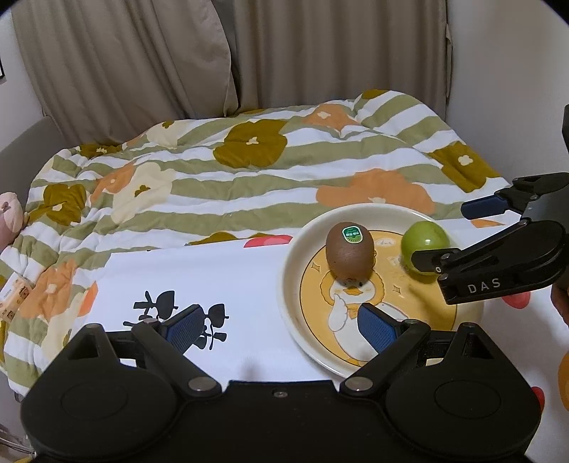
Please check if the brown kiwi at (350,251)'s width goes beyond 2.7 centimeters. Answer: yes
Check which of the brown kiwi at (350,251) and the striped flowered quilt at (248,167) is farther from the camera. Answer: the striped flowered quilt
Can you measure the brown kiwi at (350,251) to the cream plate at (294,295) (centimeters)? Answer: 6.6 centimeters
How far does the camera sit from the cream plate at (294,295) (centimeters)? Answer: 24.3 centimeters
